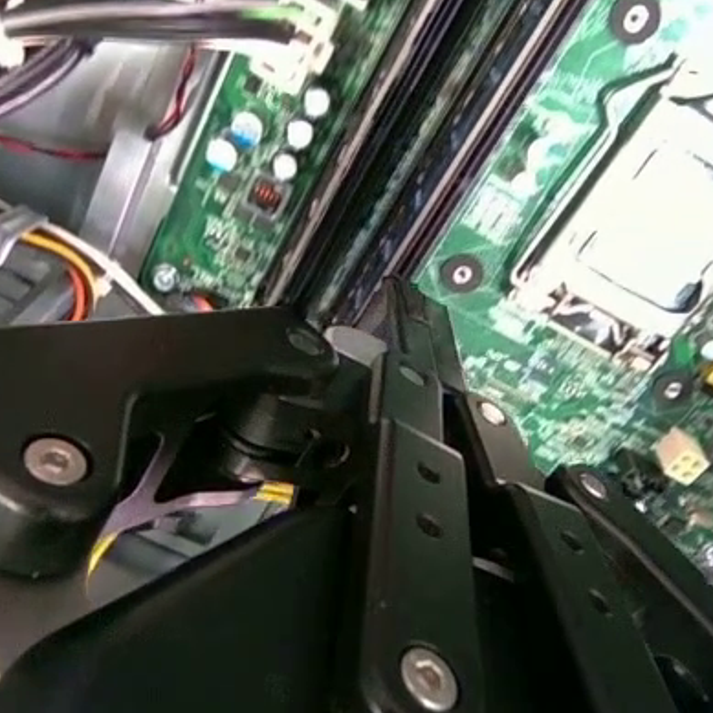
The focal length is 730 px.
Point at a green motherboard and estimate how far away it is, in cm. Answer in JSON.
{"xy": [275, 123], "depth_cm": 18.3}
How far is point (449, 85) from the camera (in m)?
0.176
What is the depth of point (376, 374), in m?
0.123
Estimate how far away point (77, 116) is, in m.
0.205
